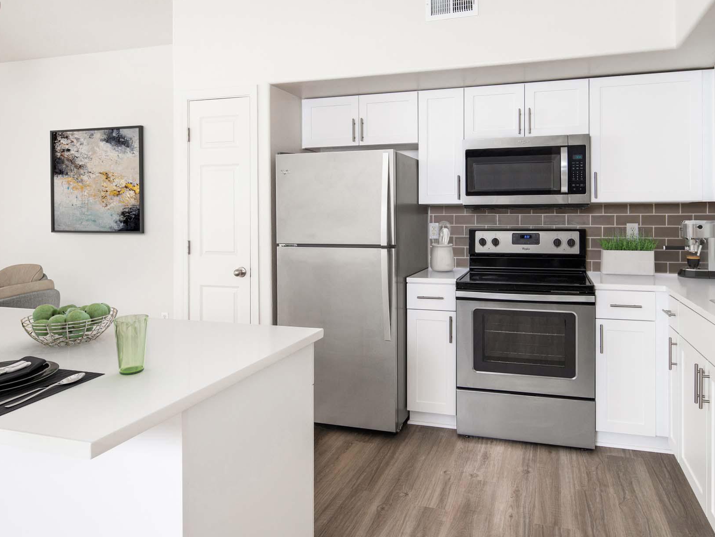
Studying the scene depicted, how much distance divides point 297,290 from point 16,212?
3.47m

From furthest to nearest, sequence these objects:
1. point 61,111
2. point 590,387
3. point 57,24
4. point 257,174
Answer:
point 61,111
point 57,24
point 257,174
point 590,387

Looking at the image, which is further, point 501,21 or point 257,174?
point 257,174

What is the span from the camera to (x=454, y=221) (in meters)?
3.59

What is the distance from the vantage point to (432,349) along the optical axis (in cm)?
312

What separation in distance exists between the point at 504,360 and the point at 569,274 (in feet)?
2.37

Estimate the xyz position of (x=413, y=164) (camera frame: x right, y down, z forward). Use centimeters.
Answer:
(37, -67, 332)

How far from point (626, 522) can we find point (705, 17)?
7.03ft

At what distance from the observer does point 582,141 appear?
287 cm

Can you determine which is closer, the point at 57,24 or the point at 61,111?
the point at 57,24

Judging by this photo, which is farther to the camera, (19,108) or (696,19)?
(19,108)

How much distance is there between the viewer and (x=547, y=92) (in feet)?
9.86

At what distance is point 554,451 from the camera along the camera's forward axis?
111 inches

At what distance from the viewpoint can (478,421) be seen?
297cm

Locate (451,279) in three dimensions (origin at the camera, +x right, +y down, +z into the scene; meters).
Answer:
(0.56, 0.06, 3.06)

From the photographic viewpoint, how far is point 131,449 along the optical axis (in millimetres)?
1280

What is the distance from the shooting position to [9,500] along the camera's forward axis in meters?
1.48

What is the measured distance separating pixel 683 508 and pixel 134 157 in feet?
14.9

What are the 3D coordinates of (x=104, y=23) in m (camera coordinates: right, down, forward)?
(-1.85, -1.81, 3.96)

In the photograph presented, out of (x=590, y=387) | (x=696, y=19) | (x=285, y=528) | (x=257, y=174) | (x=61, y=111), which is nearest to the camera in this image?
(x=285, y=528)

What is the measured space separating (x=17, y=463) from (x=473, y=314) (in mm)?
2134

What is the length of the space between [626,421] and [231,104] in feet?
9.75

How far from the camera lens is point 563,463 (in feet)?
8.79
